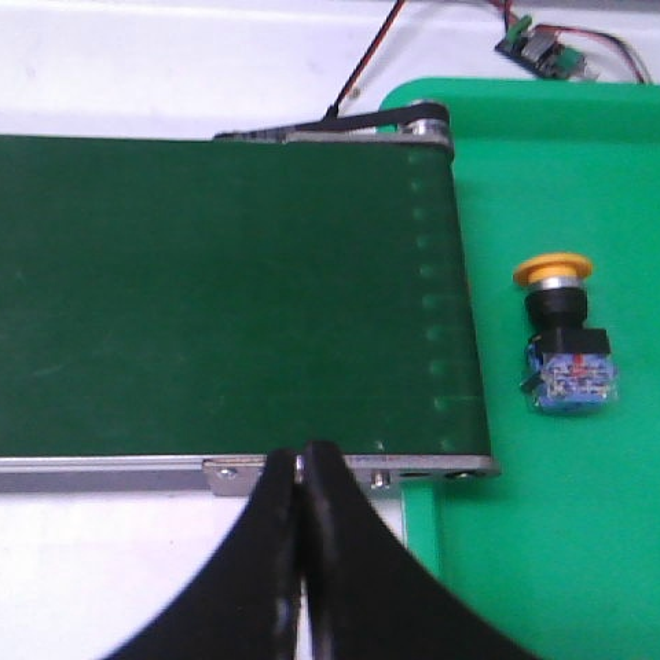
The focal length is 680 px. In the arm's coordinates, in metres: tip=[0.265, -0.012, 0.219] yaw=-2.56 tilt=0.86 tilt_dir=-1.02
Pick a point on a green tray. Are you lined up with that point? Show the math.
Green tray: pixel (598, 550)
Where the gripper would land if it went straight down: (302, 614)
Offset right in the picture ≈ 0.135 m
Offset up in the picture ≈ 0.026 m
Picture right, in the arm's axes = (cos(yaw), sin(yaw)) = (cos(-2.56), sin(-2.56)) = (-0.836, -0.549)
Picture up, in the arm's axes = (-sin(yaw), cos(yaw)) = (0.549, -0.836)
Move = offset right × picture right + offset up × picture up = 0.135 × (-0.836, -0.549) + 0.026 × (0.549, -0.836) = (-0.099, -0.096) m
Target = tip + move = (0.265, -0.012) + (-0.099, -0.096) = (0.166, -0.108) m
Distance to move = √((-0.099)² + (-0.096)²) = 0.138 m
Lined up (within 0.02 m)? 0.138 ≥ 0.02, so no
